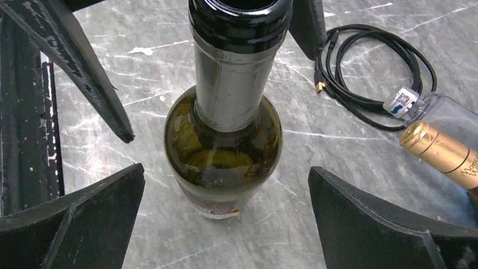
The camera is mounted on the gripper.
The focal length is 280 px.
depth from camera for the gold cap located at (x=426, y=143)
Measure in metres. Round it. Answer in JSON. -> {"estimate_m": 0.23}
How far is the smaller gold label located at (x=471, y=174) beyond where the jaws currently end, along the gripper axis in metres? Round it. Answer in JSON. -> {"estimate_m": 0.04}
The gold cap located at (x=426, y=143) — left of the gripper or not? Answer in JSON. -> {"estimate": false}
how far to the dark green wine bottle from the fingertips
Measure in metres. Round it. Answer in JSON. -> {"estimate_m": 0.03}
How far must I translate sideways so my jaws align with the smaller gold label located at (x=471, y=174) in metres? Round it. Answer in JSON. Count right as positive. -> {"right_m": 0.19}
